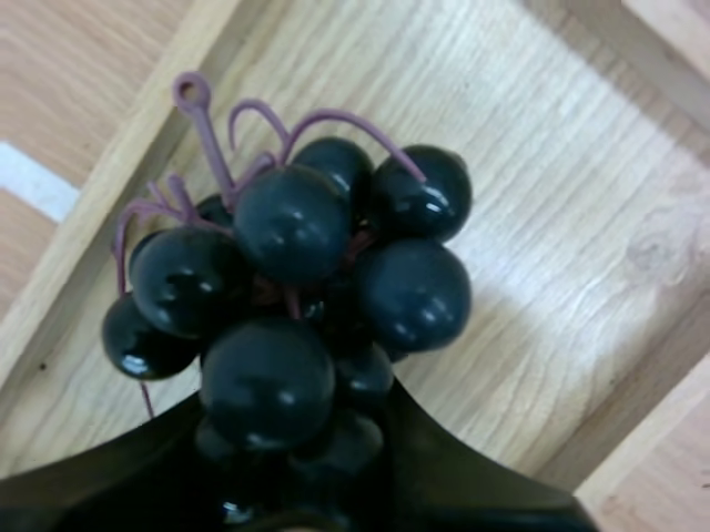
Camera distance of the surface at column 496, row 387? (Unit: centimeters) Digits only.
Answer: 12.9
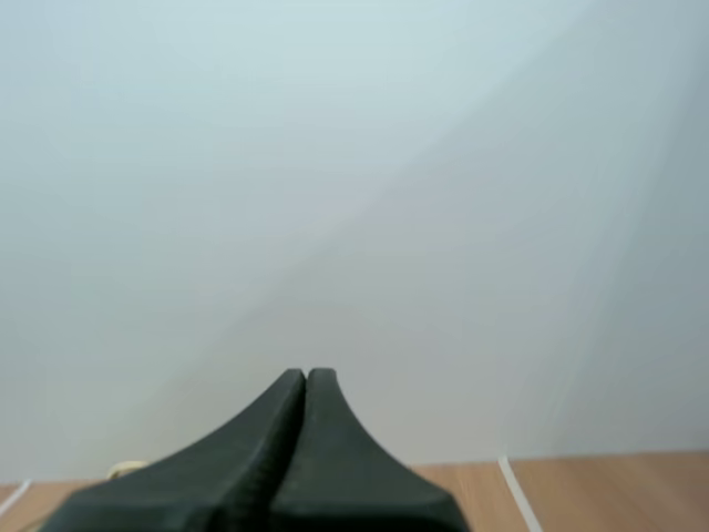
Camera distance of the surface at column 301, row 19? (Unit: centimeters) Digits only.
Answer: 42.8
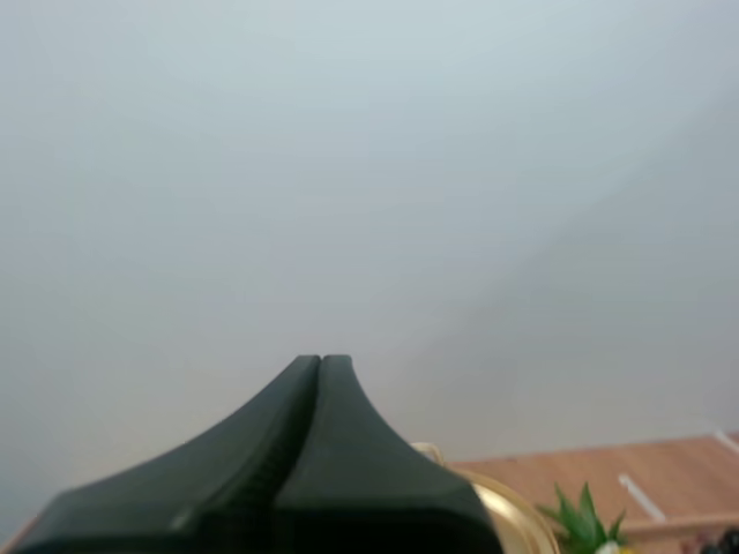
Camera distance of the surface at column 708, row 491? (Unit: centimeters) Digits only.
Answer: 47.5
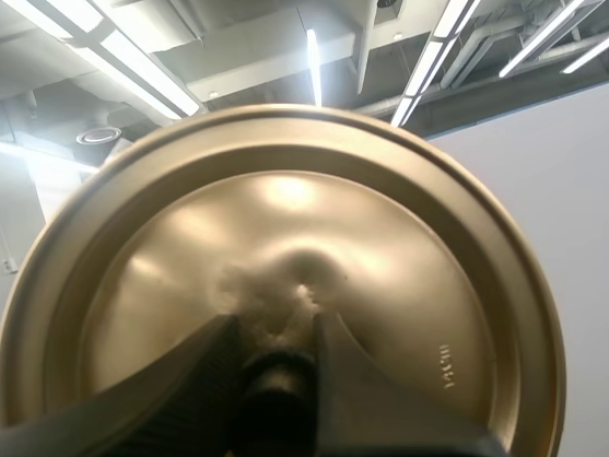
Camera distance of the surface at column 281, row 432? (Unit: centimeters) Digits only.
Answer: 11.4
